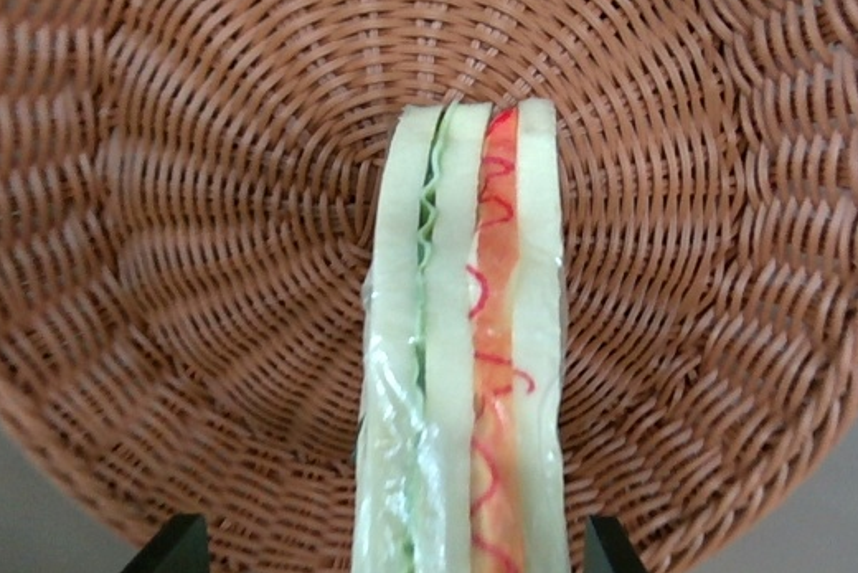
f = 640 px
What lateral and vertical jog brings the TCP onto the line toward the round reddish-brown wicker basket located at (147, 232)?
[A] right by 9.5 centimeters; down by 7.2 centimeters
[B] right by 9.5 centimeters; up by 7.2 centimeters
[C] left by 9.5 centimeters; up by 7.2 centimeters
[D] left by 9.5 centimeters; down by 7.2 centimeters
[C]

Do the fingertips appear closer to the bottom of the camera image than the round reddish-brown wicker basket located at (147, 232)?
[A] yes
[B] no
[A]

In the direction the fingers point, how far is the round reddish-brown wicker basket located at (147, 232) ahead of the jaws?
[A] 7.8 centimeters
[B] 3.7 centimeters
[A]

